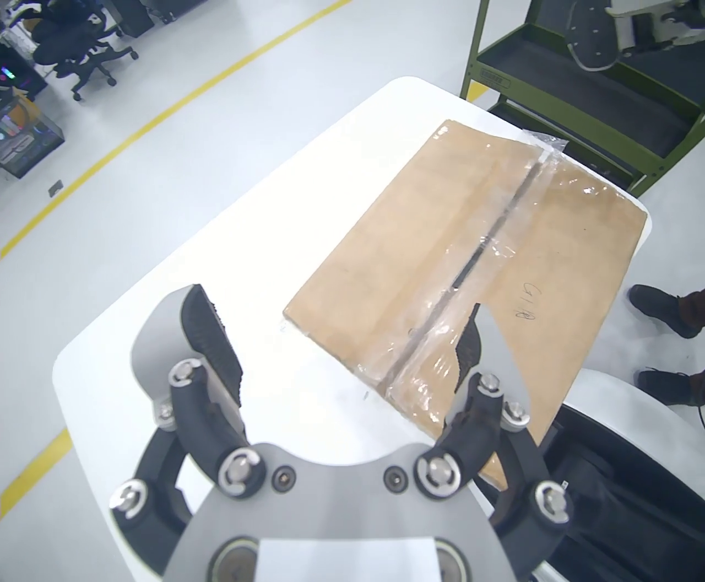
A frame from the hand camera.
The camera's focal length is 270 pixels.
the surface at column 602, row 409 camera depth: 21.7 inches
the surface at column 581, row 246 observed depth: 9.4 inches
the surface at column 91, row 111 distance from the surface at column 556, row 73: 121.7 inches
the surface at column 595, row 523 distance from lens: 20.0 inches
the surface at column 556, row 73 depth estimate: 30.8 inches
